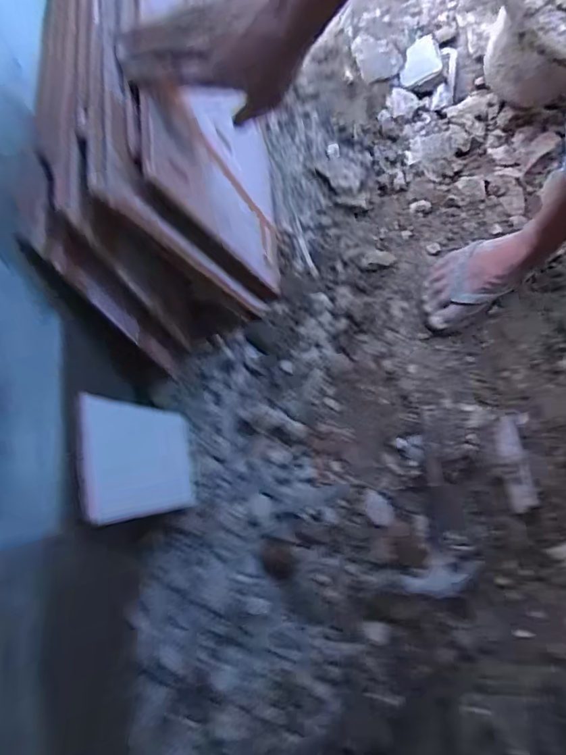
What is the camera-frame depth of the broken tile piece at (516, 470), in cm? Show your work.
Opposite edges: (501, 416), (527, 512)
Physical size across the line of sight ≈ 16.1 cm
Size in the image = sqrt((527 - 501)^2 + (512 - 416)^2) = 99 px
Focal length ≈ 490 px
Distance from the camera = focal length * physical size / size in the image = 490 * 16.1 / 99 = 79.7 cm
